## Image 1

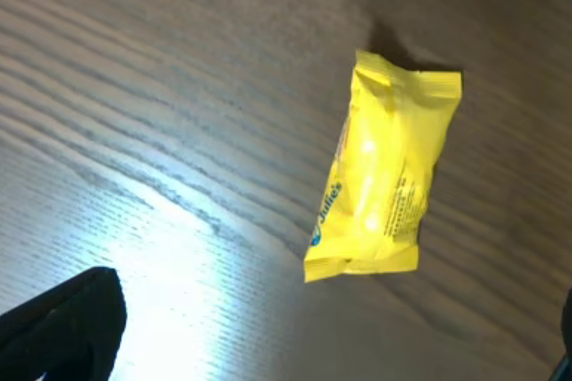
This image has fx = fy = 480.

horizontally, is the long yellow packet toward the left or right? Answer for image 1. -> Right
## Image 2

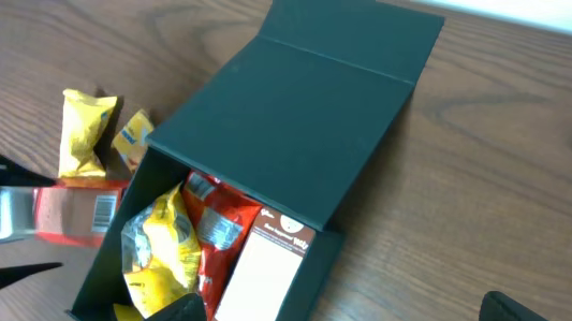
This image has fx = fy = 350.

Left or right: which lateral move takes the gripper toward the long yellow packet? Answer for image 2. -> Left
